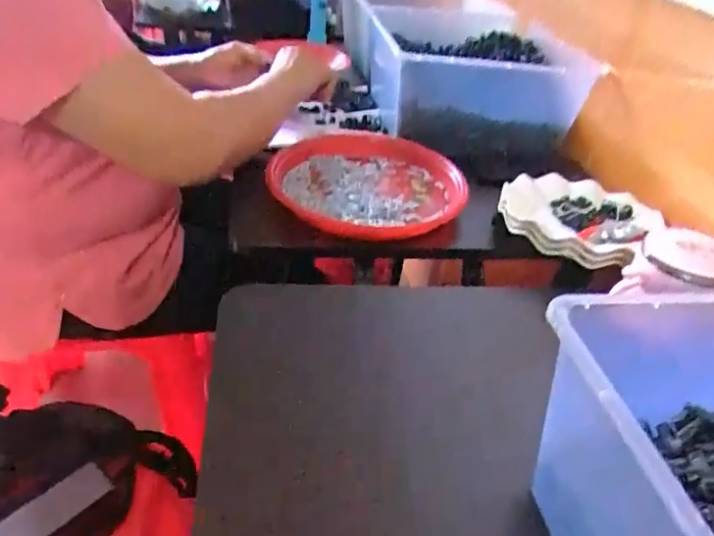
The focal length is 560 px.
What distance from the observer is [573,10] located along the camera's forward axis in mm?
1028

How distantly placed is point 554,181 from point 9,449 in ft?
2.403

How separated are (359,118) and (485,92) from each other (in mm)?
234

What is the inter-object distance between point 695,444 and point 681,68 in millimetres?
640

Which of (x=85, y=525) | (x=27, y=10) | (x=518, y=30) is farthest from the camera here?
(x=518, y=30)

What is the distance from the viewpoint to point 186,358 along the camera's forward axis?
3.181 feet

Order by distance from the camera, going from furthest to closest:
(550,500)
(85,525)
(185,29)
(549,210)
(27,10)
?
(185,29) > (549,210) > (85,525) > (27,10) > (550,500)

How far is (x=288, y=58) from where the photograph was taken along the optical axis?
0.962 meters

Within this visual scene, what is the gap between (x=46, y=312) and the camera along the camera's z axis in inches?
29.86

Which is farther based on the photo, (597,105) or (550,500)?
(597,105)

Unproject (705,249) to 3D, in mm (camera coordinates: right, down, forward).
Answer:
(314, -16, 505)

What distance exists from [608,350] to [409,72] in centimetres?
55.2

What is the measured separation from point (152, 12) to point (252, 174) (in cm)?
89.1

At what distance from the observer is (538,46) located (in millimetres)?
1020

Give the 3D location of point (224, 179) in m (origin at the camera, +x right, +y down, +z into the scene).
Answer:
(-0.171, -0.115, 0.722)

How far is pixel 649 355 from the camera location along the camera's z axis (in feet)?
1.171

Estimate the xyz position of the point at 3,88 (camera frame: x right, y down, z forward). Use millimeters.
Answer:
(-344, -174, 545)

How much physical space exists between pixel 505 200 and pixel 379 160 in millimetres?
205

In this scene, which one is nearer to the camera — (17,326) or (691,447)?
(691,447)

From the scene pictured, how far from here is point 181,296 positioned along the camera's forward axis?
82.8 cm

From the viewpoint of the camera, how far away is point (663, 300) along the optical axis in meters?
0.341

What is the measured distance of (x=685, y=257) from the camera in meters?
0.509

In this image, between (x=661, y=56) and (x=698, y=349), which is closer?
(x=698, y=349)
